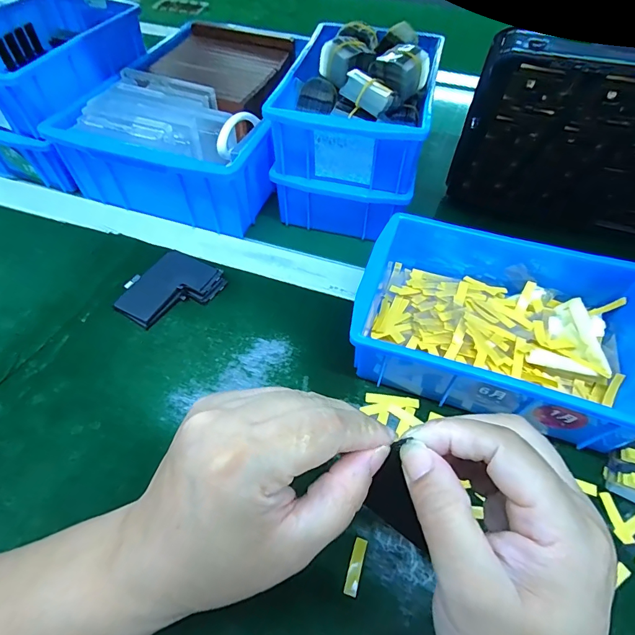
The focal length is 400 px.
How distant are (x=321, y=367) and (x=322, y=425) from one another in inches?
6.76

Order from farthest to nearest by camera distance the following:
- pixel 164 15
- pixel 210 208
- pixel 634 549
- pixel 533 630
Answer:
pixel 164 15, pixel 210 208, pixel 634 549, pixel 533 630

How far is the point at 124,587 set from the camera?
0.149 m

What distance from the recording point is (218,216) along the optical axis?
0.390 metres

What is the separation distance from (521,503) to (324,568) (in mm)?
142

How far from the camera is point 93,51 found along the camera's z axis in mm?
420

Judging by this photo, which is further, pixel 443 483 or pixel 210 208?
pixel 210 208

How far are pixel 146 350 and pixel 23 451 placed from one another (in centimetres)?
10.4

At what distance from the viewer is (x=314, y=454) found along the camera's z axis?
0.467 ft

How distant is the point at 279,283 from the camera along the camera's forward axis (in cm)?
36.6

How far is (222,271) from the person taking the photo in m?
0.366

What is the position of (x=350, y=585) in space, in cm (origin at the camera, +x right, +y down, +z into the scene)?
(1.9, 15.5, 23.1)

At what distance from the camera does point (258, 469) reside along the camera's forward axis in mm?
134

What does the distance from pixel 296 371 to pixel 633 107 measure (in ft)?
0.917

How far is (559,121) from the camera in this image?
274 millimetres

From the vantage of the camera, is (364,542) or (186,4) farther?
(186,4)

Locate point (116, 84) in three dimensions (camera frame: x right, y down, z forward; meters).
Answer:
(-0.212, -0.245, 0.420)

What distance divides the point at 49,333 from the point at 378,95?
0.334m

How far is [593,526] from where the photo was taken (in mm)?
136

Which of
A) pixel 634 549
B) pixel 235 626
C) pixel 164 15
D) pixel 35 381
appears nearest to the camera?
pixel 235 626

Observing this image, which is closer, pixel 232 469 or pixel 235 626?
pixel 232 469

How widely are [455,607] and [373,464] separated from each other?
53mm

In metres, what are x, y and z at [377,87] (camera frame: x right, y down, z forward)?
(0.050, -0.192, 0.333)
